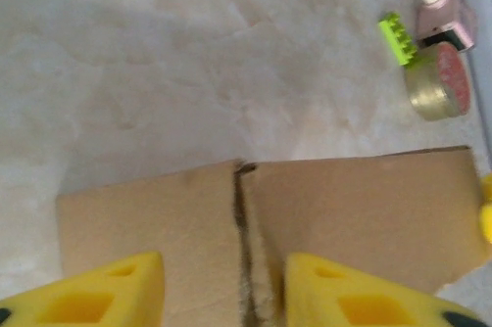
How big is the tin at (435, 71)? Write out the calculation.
Real span ≈ 9.2 cm
Endpoints: (431, 46), (444, 118)
Apparent span = sqrt((444 - 431)^2 + (118 - 46)^2) = 73 px
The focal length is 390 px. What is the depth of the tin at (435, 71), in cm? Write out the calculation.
Distance = focal length * real span / apparent span = 390 * 9.2 / 73 = 49.2 cm
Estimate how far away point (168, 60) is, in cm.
27.2
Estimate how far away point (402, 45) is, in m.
0.477
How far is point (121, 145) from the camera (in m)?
0.238
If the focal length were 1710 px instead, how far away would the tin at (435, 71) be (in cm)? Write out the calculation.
Distance = focal length * real span / apparent span = 1710 * 9.2 / 73 = 215.5 cm
